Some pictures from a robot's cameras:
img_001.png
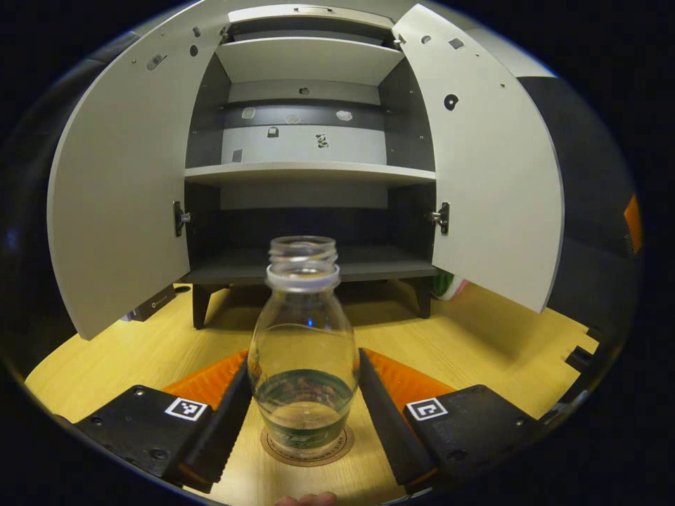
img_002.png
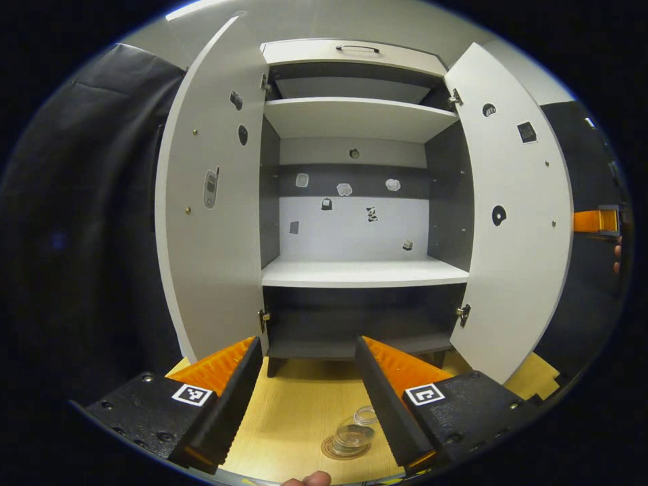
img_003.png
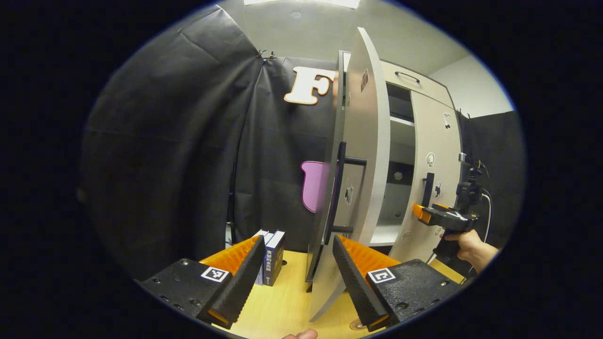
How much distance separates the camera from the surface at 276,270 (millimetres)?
484 mm.

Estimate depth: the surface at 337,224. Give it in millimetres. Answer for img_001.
623 mm.

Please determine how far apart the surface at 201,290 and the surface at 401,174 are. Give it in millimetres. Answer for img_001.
435 mm.

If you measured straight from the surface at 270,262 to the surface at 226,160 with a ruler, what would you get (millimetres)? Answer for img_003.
486 mm.

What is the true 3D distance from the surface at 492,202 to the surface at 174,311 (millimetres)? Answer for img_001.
667 mm.

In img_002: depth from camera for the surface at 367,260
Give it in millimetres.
620 mm.

